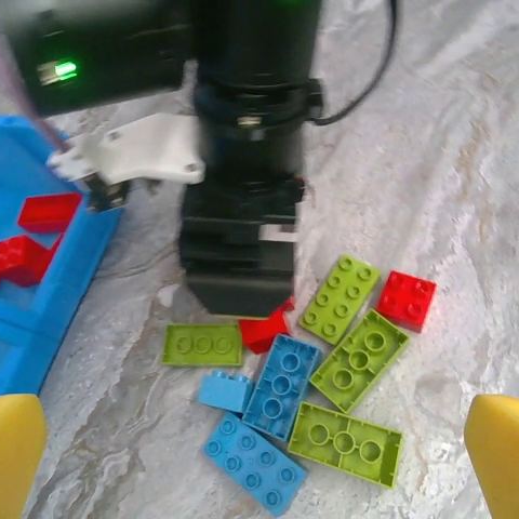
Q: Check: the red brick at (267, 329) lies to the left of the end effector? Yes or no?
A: no
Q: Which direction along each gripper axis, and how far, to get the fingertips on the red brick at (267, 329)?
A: 0.4 inches right, then 3.8 inches down, then 6.8 inches forward
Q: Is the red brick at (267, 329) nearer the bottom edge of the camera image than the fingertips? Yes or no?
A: no
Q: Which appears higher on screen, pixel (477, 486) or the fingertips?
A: the fingertips
